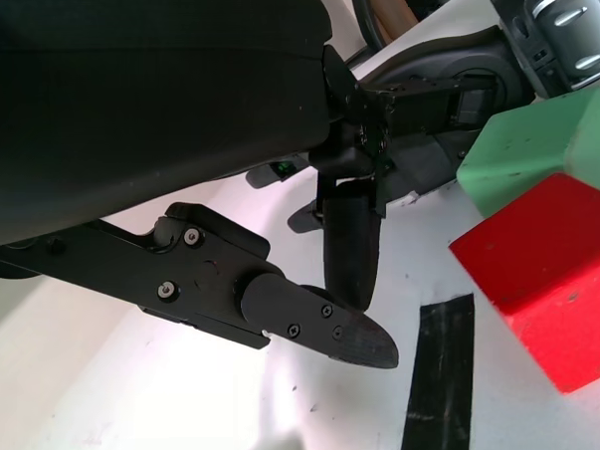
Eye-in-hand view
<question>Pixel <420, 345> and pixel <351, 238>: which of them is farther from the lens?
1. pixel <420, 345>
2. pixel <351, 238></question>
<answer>1</answer>
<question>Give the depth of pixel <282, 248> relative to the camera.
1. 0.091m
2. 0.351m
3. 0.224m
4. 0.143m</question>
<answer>2</answer>
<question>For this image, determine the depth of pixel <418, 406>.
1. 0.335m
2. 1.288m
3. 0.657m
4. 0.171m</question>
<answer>4</answer>
